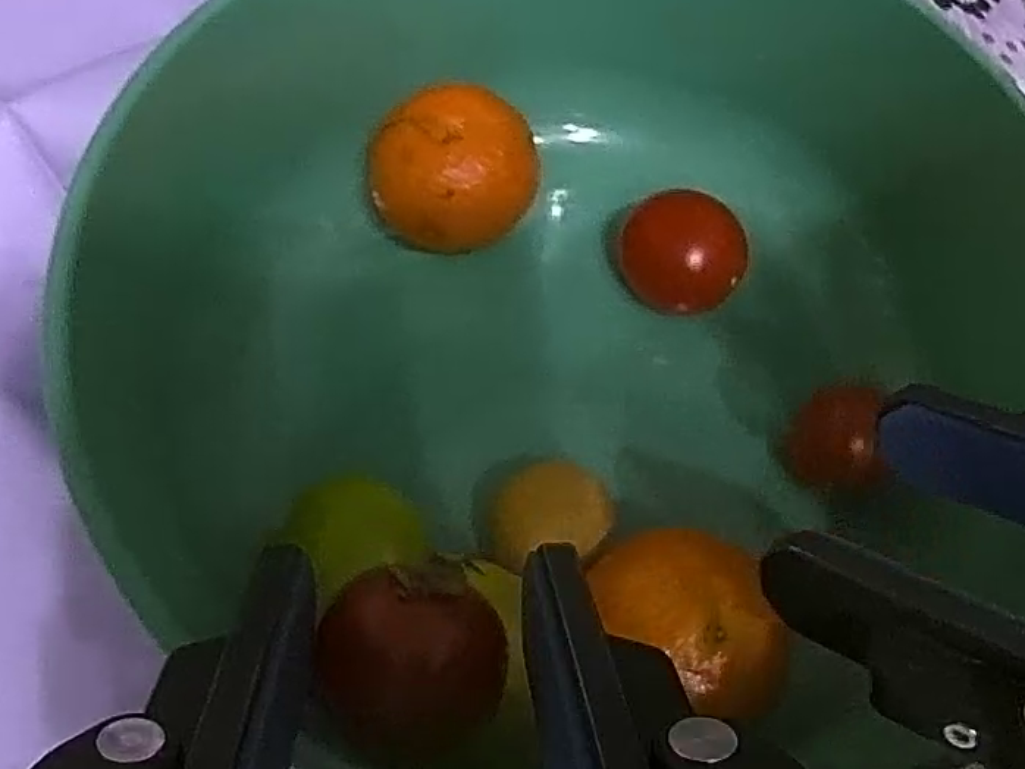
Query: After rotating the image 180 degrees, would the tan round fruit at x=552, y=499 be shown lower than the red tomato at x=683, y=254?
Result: No.
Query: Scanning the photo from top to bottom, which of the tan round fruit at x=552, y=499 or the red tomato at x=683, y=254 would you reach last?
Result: The tan round fruit.
